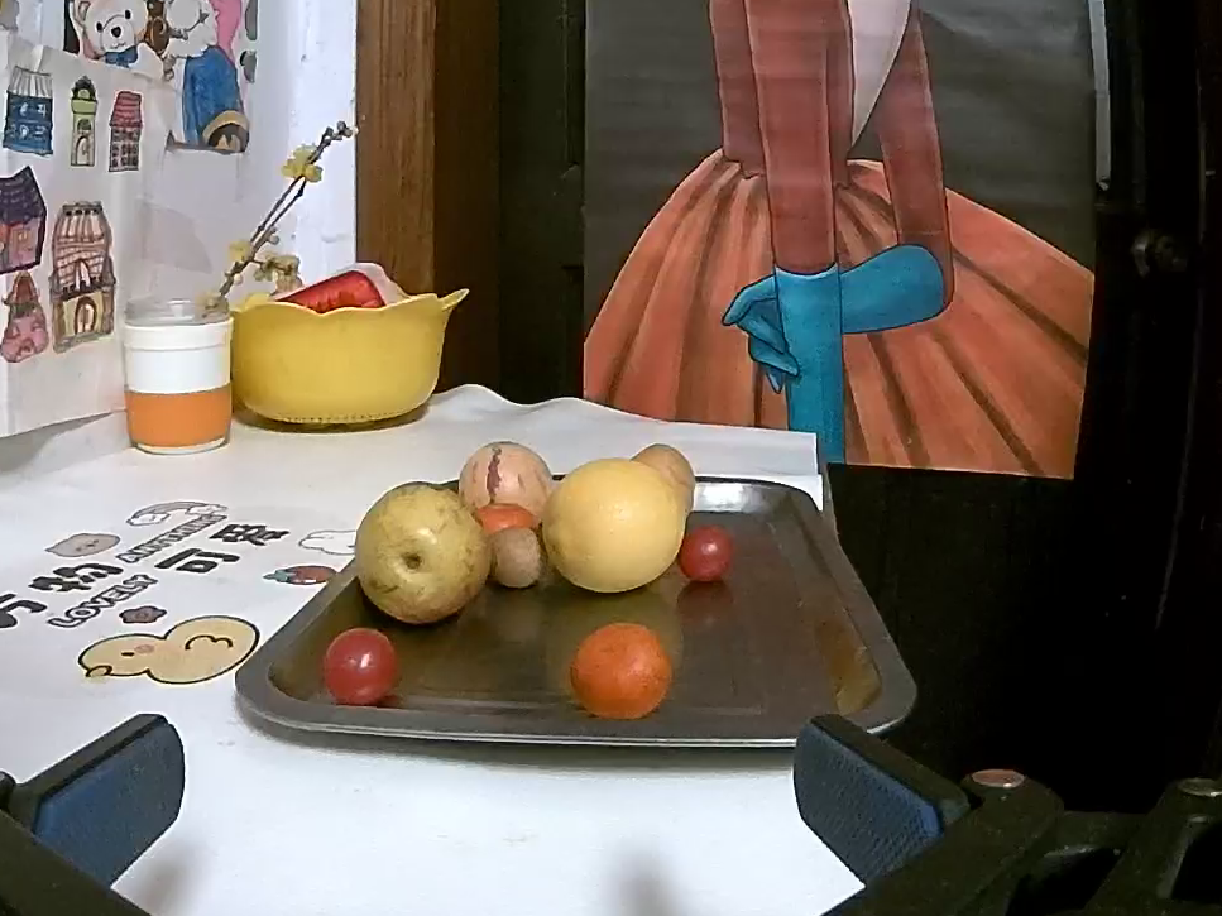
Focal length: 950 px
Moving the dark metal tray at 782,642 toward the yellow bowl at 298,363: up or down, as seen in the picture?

up

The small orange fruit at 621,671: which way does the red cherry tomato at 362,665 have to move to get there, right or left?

right

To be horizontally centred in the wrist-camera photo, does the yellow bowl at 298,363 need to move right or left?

right

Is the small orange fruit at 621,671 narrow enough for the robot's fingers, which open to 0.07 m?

yes

